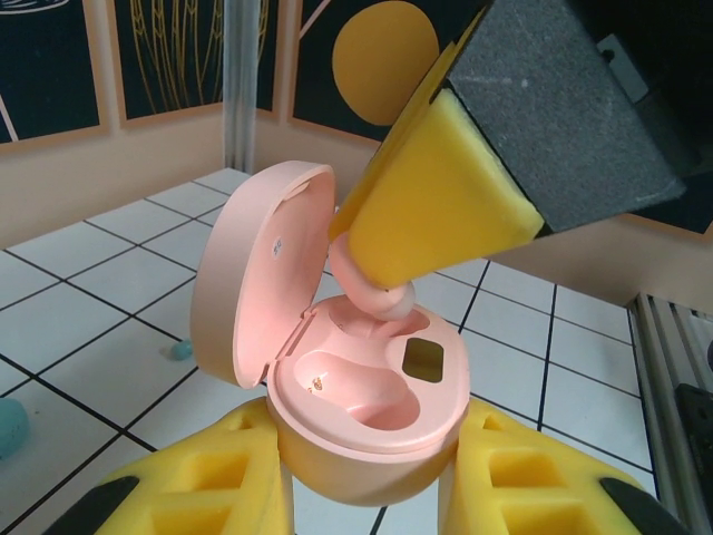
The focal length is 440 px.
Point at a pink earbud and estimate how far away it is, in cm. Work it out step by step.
Location: (390, 305)
Endpoints: (330, 254), (408, 313)
Span in pixels = √((408 − 330)² + (313 − 254)²) = 98 px
Physical span ≈ 2.3 cm
Distance from the camera = focal length × physical span ÷ span in pixels = 440 × 2.3 ÷ 98 = 10.3 cm
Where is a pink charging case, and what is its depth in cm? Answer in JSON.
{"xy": [368, 392], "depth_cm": 9.3}
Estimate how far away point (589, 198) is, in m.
0.09
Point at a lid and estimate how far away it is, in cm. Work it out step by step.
Location: (261, 268)
Endpoints: (224, 379), (296, 161)
Span in pixels = √((296 − 224)² + (379 − 161)²) = 230 px
Physical span ≈ 5.1 cm
Distance from the camera = focal length × physical span ÷ span in pixels = 440 × 5.1 ÷ 230 = 9.8 cm
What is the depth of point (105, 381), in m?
0.37
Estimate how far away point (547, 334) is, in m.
0.53
